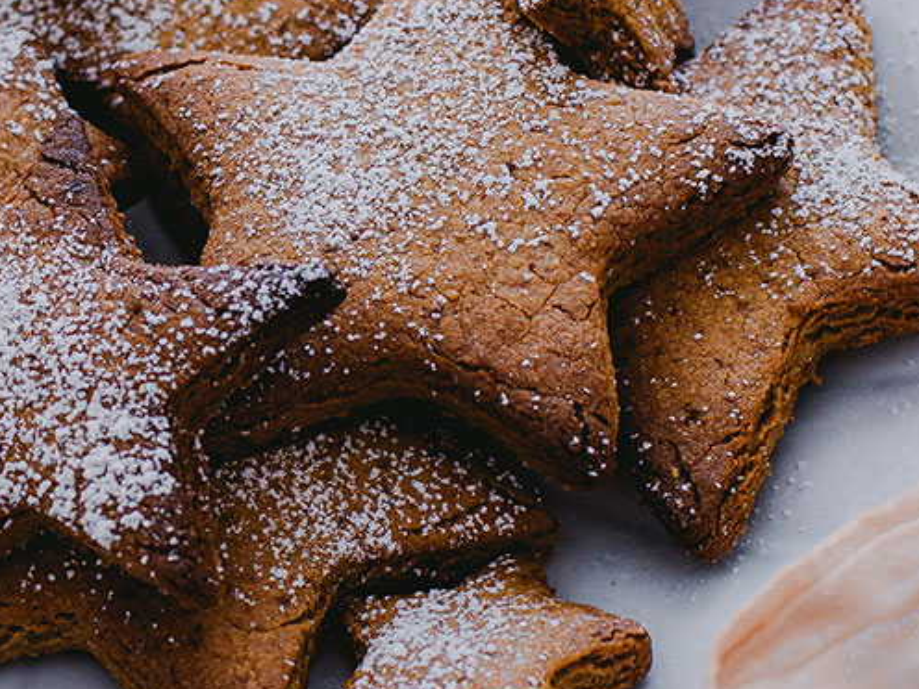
Q: Tell me the distance from the viewpoint to the large star cookie near (451, 206). Answer in millimeters. A rough figure will do. Digits only.
A: 513
Q: Give the 3D distance separating the large star cookie near (451, 206) and the star-shaped gingerbread cookie near (262, 588). Answer in millimeters. A rough figure will do. Digits only.
A: 55
